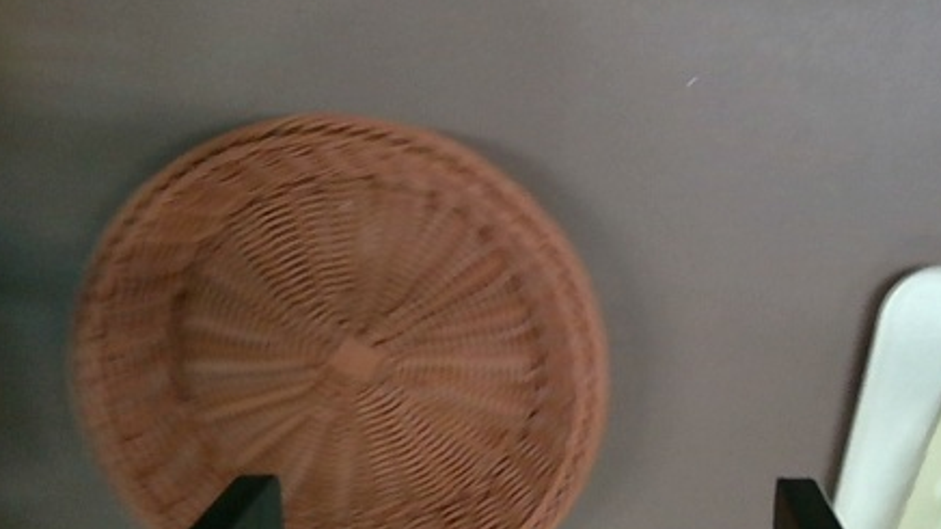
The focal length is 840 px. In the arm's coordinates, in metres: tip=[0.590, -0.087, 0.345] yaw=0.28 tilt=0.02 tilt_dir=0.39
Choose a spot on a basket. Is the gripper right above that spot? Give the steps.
Basket: pixel (342, 361)
Going straight down, the gripper lands at: (558, 230)
Gap right in the image ~ -0.131 m
Gap up in the image ~ -0.085 m
Image right, in the arm's axes = (cos(yaw), sin(yaw)) = (cos(0.28), sin(0.28)) = (0.961, 0.276)
Image up, in the arm's axes = (-sin(yaw), cos(yaw)) = (-0.276, 0.961)
Move = gap right * image right + gap up * image up = -0.131 * (0.961, 0.276) + (-0.085) * (-0.276, 0.961) = (-0.102, -0.118) m
Target = tip + move = (0.590, -0.087) + (-0.102, -0.118) = (0.488, -0.205) m
Distance to move = sqrt((-0.102)**2 + (-0.118)**2) = 0.156 m
Lined up (within 0.02 m)? 0.156 >= 0.02, so no
